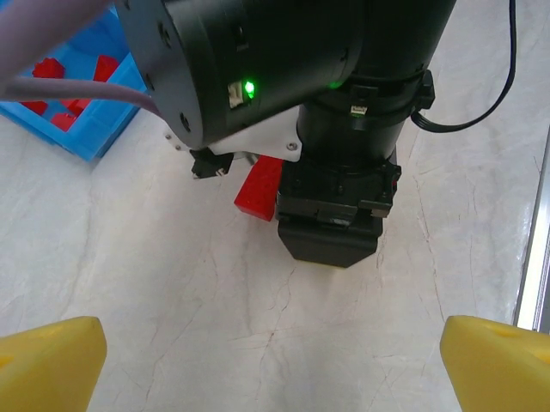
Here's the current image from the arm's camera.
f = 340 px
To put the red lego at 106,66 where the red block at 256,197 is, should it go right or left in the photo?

right

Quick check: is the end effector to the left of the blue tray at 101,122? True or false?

false

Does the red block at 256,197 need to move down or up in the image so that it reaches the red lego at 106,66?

up

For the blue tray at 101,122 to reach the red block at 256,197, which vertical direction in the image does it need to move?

down

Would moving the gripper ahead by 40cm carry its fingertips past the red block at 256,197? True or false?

true

